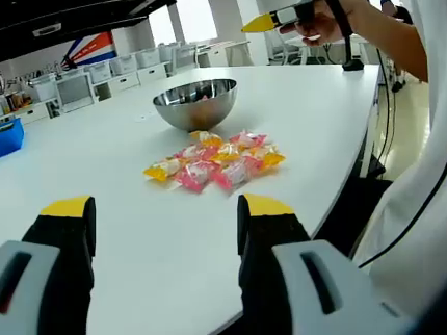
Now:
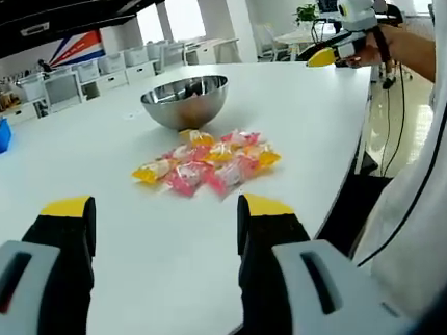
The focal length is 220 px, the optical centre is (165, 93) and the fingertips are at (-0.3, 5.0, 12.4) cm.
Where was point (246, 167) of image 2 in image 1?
[252, 167]
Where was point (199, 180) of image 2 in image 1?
[207, 178]
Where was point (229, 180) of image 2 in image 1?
[234, 179]
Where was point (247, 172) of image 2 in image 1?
[253, 171]
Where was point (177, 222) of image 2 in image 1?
[185, 217]
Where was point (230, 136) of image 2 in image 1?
[237, 138]
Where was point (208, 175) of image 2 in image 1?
[215, 173]
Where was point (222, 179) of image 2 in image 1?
[229, 178]
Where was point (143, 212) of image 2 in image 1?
[153, 208]
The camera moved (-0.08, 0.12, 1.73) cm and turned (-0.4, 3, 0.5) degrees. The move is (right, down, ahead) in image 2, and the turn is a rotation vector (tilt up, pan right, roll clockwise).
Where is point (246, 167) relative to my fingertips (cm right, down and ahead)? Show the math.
Match in image 1: (252, 167)
Lens distortion: too large to triangulate
Estimated depth ≈ 26.6 cm
Right of the camera ≈ 10.9 cm
Down from the camera ≈ 9.9 cm
From the fingertips = (right, down, depth) - fingertips = (10.9, 9.9, 26.6) - (-0.3, 5.0, 12.4) = (11.2, 4.9, 14.2) cm
Between the fingers? no
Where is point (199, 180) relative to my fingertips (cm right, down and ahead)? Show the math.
Match in image 1: (207, 178)
Lens distortion: small
Corrected for the turn = (207, 178) rotated by (0.4, -3, -0.5) degrees = (196, 175)
Shift in y = 175 - 180 = -5 px, too small to triangulate
Estimated depth ≈ 28.7 cm
Right of the camera ≈ 4.7 cm
Down from the camera ≈ 12.2 cm
From the fingertips = (right, down, depth) - fingertips = (4.7, 12.2, 28.7) - (-0.3, 5.0, 12.4) = (5.0, 7.2, 16.3) cm
Between the fingers? no
